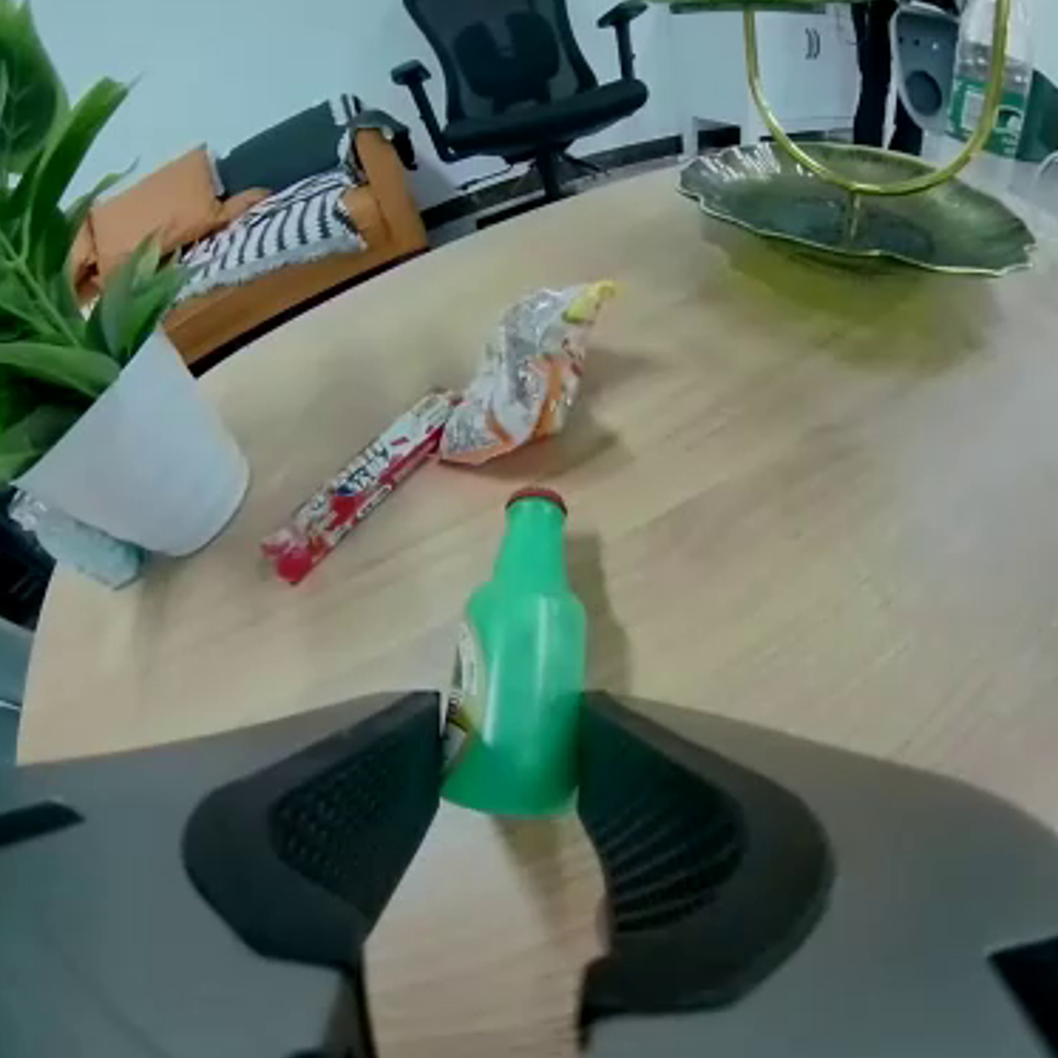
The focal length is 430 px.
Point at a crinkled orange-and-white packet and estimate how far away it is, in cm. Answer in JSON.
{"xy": [523, 387], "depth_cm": 16.4}
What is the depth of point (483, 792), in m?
0.09
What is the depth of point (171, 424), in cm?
16.9
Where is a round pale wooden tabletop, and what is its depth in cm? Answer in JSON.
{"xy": [886, 449], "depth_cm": 14.4}
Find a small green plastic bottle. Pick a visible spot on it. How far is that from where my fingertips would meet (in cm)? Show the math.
Where the fingertips would meet: pixel (485, 687), depth ≈ 10.7 cm
Small green plastic bottle: pixel (517, 687), depth ≈ 9.9 cm
Forward = object depth - fingertip depth = 9.9 - 10.7 = -0.8 cm
Right of the fingertips ≈ 0.8 cm
Down from the fingertips ≈ -0.4 cm
Total distance = √(forward² + right² + down²) = √((-0.8)² + 0.8² + (-0.4)²) = 1.2 cm
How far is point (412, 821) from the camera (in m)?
0.09
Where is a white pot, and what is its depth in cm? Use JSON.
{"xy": [134, 449], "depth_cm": 15.4}
